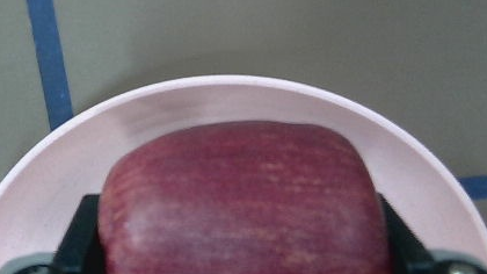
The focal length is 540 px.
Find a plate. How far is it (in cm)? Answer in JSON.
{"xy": [24, 218], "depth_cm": 20.0}
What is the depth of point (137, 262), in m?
0.116
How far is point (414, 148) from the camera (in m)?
0.180
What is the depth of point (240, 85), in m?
0.179
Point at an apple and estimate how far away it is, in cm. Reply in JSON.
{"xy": [244, 232], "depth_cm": 11.3}
